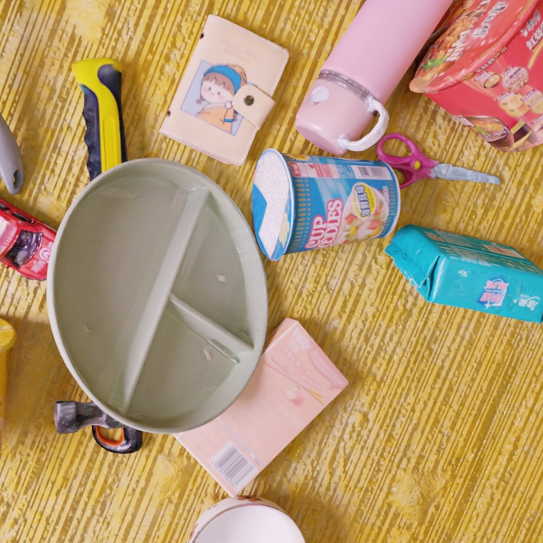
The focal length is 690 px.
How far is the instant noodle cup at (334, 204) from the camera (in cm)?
61.8
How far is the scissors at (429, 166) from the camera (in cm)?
66.3
